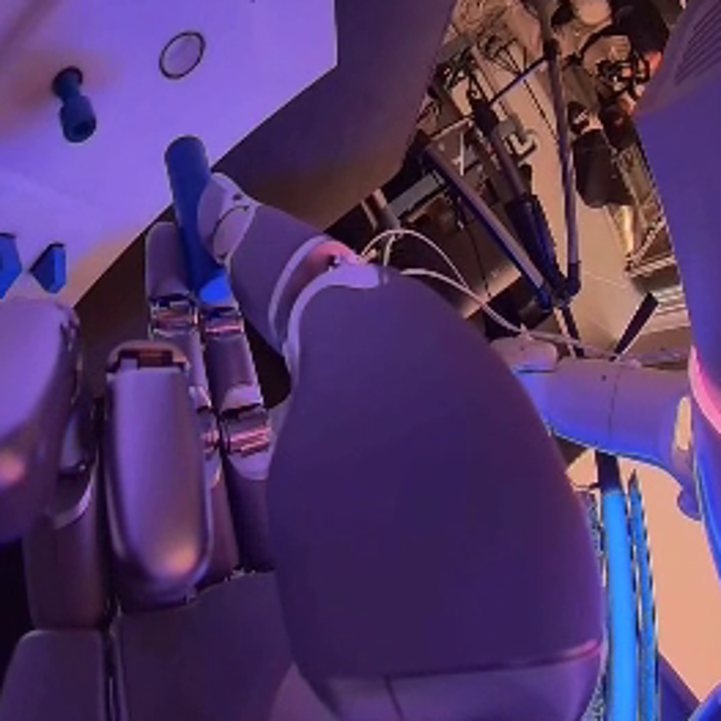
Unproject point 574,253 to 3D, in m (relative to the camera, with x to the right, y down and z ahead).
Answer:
(0.413, -0.159, 0.647)

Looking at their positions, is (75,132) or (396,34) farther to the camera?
(396,34)

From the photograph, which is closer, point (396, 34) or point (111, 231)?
point (111, 231)

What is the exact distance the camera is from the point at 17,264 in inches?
4.85

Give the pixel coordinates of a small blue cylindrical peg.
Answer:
[187,182]

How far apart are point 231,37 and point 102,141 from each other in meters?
0.072

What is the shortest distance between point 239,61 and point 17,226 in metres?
0.130

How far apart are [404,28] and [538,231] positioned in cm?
51.6

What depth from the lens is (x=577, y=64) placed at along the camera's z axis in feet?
7.143

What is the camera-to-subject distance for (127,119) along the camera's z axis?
0.436ft

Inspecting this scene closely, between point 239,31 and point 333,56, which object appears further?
point 333,56

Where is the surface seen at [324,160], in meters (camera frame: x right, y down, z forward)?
(-0.034, -0.168, 0.368)

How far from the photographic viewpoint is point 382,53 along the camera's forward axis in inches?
10.02

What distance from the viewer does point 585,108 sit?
2.250 m

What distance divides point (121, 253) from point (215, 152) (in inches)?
3.80

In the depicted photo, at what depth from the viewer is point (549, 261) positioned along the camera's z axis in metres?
0.675

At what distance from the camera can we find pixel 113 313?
1.009ft

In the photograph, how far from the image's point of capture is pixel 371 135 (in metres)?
0.396
